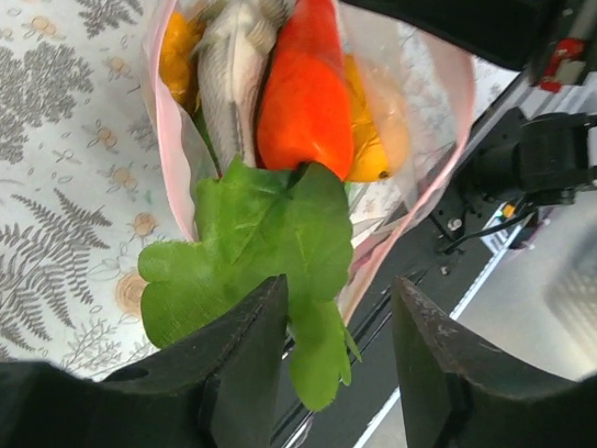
[request] quick q: point (531,115) under 30 cm from the cam?
a. No b. Yes
[reply] a
[request] From this vantage point, how far off is point (595,231)?
a. 106.8 cm b. 61.8 cm
[reply] b
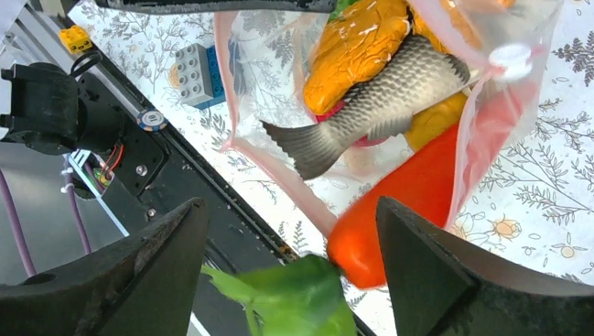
[request] quick q: point (102,222) under 40 cm from the cam?
a. No b. Yes
[reply] a
[request] From this vantage point, how far off is point (212,122)?
a. 21.6 cm b. 46.9 cm c. 101.8 cm d. 220.8 cm
[reply] b
